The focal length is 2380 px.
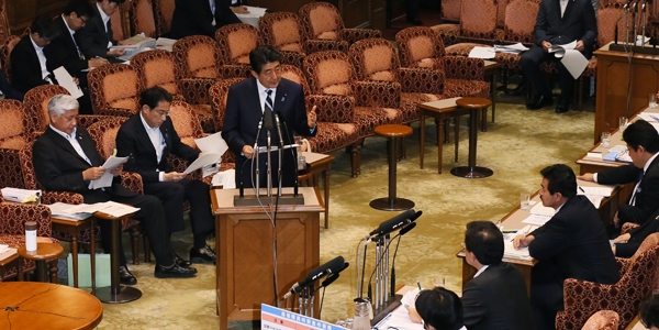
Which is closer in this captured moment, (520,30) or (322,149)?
(322,149)

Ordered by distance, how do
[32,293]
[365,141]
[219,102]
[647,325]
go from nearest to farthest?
[647,325]
[32,293]
[219,102]
[365,141]

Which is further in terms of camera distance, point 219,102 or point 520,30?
point 520,30

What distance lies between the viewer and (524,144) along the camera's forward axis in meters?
22.7

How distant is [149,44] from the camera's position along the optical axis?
2291 centimetres

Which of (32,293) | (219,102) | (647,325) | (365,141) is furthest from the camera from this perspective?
(365,141)

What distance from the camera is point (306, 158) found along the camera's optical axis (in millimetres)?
17437

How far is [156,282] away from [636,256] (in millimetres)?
4609

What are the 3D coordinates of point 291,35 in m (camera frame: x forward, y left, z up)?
(24.70, 0.39, 1.34)

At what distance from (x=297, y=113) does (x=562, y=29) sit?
1046 cm

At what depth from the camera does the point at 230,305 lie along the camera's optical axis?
13648 mm

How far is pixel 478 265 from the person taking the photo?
11.1 m

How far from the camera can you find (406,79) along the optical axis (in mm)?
22672

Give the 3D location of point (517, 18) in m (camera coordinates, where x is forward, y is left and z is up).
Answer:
(26.37, -2.09, 1.62)

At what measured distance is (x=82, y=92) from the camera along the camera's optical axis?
67.6ft

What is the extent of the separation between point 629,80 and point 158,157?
6004 mm

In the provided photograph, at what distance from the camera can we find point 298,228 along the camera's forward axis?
13.3m

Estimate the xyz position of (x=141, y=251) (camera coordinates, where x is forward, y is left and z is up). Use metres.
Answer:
(17.28, 1.37, -0.63)

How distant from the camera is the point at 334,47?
24.3 meters

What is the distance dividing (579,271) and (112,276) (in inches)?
147

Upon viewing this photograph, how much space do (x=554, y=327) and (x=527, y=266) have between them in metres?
0.47

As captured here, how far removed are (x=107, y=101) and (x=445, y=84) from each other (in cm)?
515

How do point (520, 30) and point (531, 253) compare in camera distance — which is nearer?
point (531, 253)
